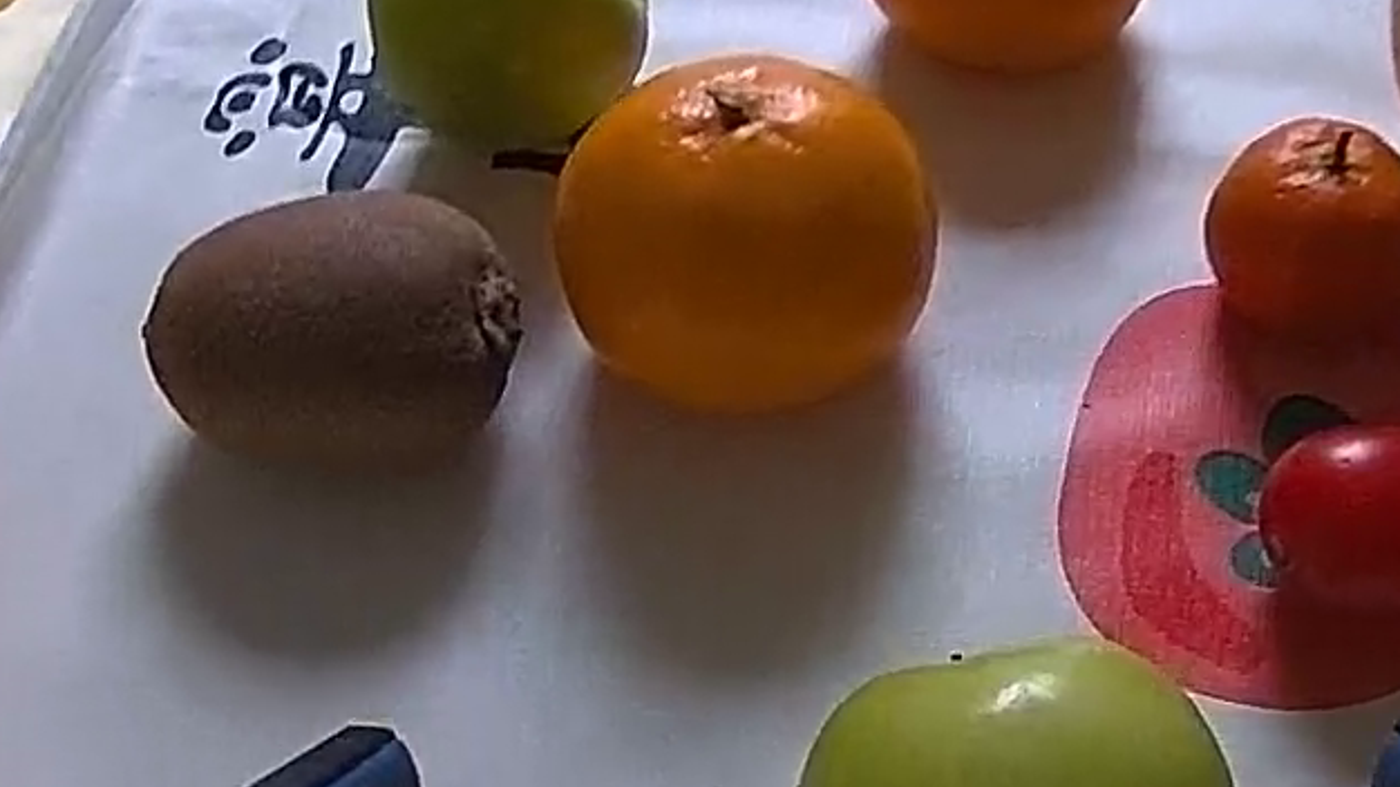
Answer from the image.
Along the image's horizontal, which way should someone push the kiwi to move it toward the orange at (748, 235), right or left? Answer in JSON. -> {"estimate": "right"}
Should a gripper that must stay clear of the kiwi avoid moving left from the orange at (748, 235), as seen by the camera? Answer in JSON. -> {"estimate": "yes"}
